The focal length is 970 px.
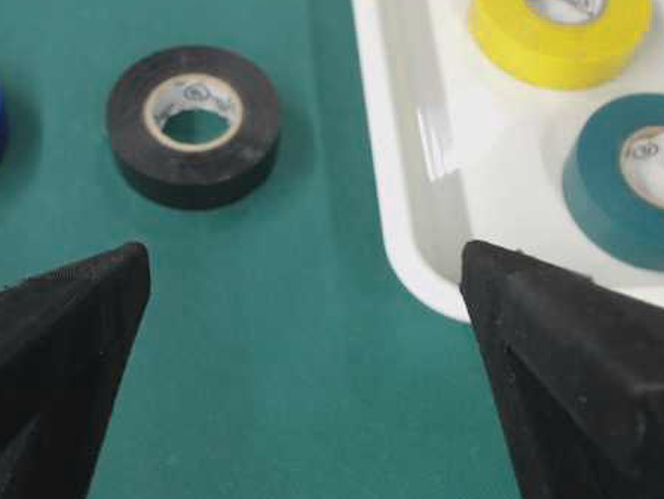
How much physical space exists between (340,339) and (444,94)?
11.8 cm

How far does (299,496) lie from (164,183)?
0.121m

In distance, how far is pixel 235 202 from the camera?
0.364m

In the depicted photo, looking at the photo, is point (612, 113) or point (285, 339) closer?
point (285, 339)

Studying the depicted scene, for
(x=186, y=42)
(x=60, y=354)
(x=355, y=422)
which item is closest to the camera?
(x=60, y=354)

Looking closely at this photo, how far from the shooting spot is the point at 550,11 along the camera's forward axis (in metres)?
0.415

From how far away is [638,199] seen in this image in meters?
0.354

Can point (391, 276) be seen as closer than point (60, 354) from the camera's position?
No

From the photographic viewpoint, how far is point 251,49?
40.1 cm

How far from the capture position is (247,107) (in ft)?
1.199

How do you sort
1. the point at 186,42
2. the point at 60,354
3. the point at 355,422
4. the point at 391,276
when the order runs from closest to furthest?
the point at 60,354 < the point at 355,422 < the point at 391,276 < the point at 186,42

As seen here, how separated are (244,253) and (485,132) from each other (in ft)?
0.363

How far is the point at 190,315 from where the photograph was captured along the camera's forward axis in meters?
0.340

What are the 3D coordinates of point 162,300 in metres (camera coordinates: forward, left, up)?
(0.342, 0.060, -0.018)

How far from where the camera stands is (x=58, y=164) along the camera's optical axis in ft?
1.201

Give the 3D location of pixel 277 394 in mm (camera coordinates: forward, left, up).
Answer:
(328, 19, -49)

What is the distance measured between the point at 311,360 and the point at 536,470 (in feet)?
0.706

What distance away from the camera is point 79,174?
36.5cm

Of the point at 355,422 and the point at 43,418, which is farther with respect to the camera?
the point at 355,422

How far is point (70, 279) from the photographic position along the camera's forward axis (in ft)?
0.422

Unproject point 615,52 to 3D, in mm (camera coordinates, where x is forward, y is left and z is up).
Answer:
(388, -114, 79)

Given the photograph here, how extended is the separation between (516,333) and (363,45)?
0.796 feet

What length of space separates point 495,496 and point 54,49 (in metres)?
0.246
